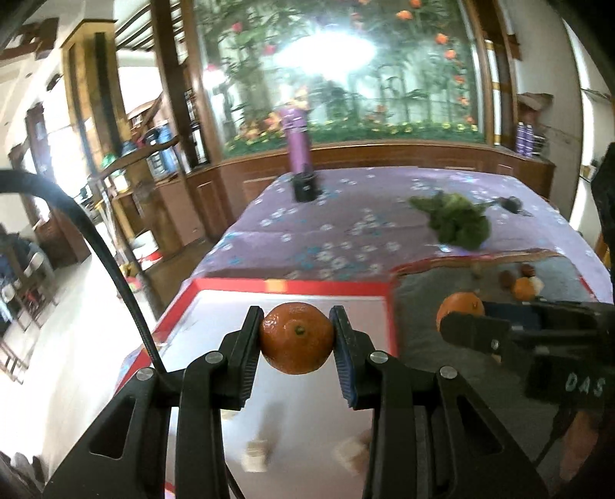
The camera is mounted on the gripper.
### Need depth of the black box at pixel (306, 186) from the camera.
Roughly 52.8 centimetres from the viewpoint.

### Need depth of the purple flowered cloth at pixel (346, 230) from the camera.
Roughly 41.5 centimetres from the viewpoint.

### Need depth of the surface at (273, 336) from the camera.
Roughly 9.1 centimetres from the viewpoint.

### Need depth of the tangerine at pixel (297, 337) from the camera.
Roughly 8.9 centimetres from the viewpoint.

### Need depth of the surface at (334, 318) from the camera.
Roughly 10.4 centimetres from the viewpoint.

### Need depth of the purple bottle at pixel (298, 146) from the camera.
Roughly 54.8 centimetres from the viewpoint.

